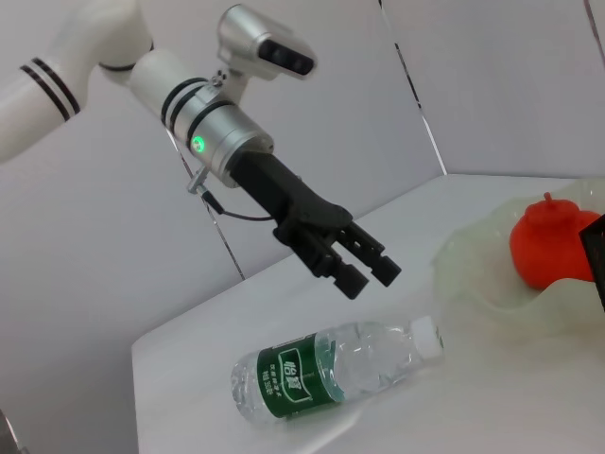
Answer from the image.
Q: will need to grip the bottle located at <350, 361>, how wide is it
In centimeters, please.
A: 5.9 cm
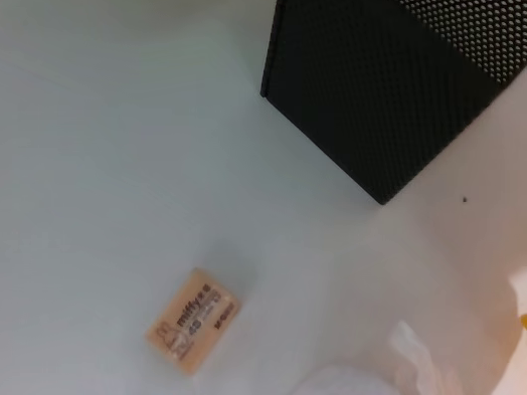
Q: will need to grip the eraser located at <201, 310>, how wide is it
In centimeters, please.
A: 2.2 cm
